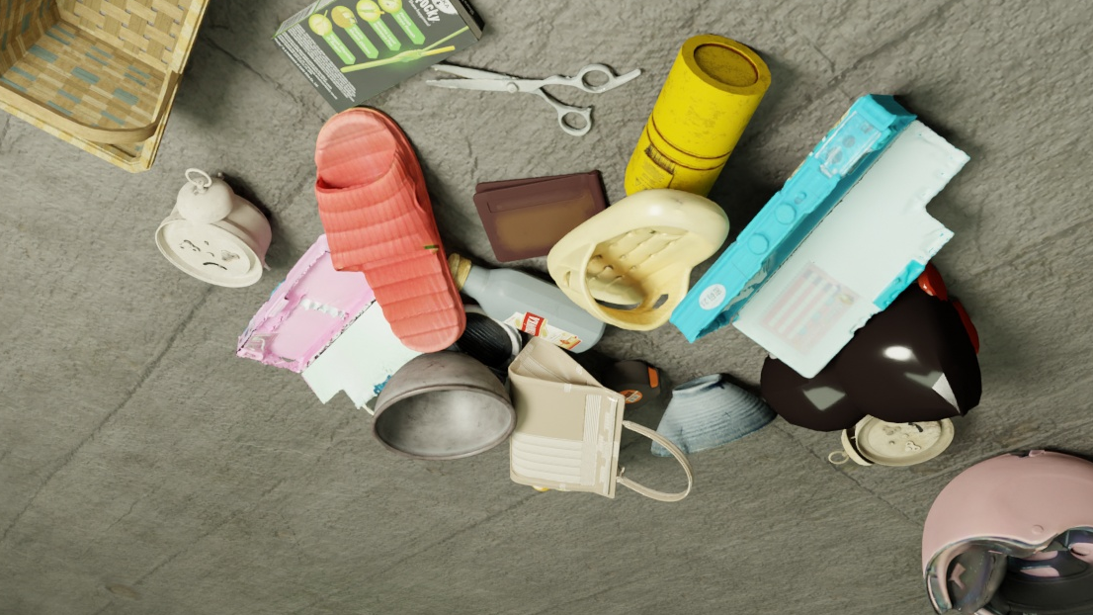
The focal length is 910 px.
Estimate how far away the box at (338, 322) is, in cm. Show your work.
Edge pixels: (274, 289), (383, 386)
Actual size ≈ 15.6 cm
Apparent size = √((383 - 274)² + (386 - 289)²) = 146 px
Distance from the camera = focal length × actual size / apparent size = 910 × 15.6 / 146 = 97.2 cm
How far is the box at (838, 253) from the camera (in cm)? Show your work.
Edge pixels: (899, 104), (689, 342)
Actual size ≈ 25.1 cm
Apparent size = √((899 - 689)² + (342 - 104)²) = 317 px
Distance from the camera = focal length × actual size / apparent size = 910 × 25.1 / 317 = 72.1 cm
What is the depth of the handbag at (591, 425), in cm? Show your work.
Edge pixels: (508, 464), (689, 464)
Actual size ≈ 18.7 cm
Apparent size = 689 - 508 = 181 px
Distance from the camera = focal length × actual size / apparent size = 910 × 18.7 / 181 = 94.0 cm
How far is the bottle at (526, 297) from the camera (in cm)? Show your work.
Edge pixels: (450, 270), (603, 334)
Actual size ≈ 16.2 cm
Apparent size = √((603 - 450)² + (334 - 270)²) = 166 px
Distance from the camera = focal length × actual size / apparent size = 910 × 16.2 / 166 = 88.8 cm
